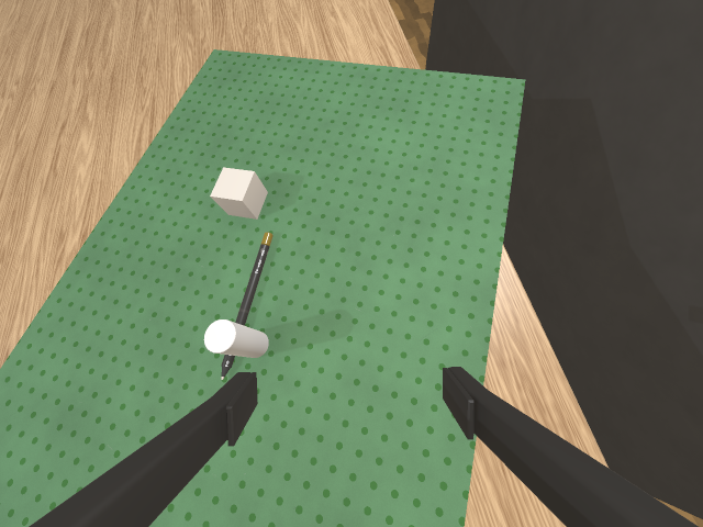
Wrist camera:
The distance from the camera to the pen at (249, 294) comes out to 26 cm.
The distance from the camera to the cube at (240, 192) comes out to 28 cm.
The distance from the camera to the cylinder at (235, 339) comes out to 20 cm.
